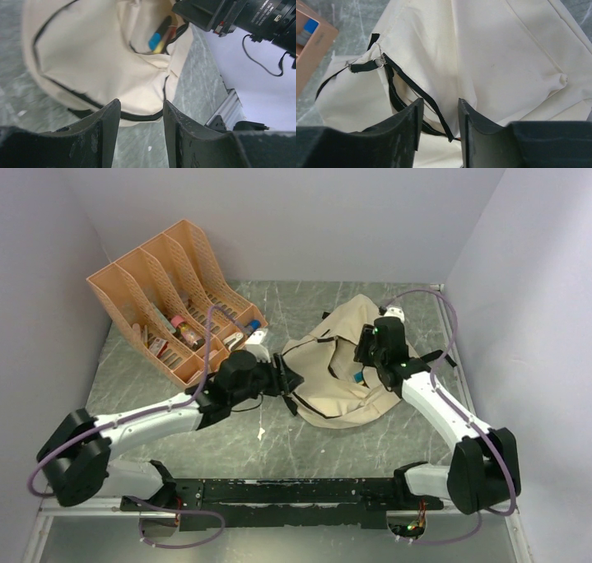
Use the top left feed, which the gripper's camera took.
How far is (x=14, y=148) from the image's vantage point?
0.04 metres

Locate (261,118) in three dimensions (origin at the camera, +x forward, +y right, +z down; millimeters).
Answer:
(617, 473, 140)

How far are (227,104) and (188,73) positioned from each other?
0.784 feet

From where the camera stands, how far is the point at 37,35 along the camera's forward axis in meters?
0.18

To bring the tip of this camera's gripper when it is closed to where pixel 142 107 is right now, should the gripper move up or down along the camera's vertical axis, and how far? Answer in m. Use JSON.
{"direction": "down", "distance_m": 0.026}

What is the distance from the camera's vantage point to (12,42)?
22.7 centimetres

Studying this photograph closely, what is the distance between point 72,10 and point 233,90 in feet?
2.13

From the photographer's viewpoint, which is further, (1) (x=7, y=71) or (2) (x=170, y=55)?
(2) (x=170, y=55)

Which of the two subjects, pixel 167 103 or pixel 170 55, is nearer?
pixel 167 103

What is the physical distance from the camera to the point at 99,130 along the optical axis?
0.08 m

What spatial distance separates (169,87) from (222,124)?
273 mm

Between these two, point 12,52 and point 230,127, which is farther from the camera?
point 230,127

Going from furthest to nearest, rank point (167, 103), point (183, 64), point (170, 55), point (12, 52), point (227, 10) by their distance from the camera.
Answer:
point (183, 64), point (170, 55), point (12, 52), point (227, 10), point (167, 103)

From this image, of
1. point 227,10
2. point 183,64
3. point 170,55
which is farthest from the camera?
point 183,64

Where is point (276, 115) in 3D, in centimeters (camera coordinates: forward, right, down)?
(57.4, 49.5, 11.8)

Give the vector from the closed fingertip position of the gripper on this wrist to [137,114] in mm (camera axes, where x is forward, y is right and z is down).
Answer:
(119, -11, 34)

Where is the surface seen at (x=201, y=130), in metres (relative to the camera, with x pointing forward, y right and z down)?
(0.075, 0.027, 0.023)

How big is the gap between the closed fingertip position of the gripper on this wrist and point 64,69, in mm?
128

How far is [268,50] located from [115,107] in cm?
59.8

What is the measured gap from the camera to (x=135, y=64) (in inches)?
12.59

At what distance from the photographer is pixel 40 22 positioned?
0.581 ft

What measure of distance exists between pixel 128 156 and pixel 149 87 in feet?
0.48

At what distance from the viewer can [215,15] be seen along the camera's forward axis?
0.681ft

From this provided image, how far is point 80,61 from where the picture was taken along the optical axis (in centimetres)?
22.1

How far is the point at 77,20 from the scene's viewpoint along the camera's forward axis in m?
0.20

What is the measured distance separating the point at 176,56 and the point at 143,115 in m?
0.21

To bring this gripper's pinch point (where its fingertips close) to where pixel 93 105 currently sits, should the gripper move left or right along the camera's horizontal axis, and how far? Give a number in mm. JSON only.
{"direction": "left", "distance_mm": 73}
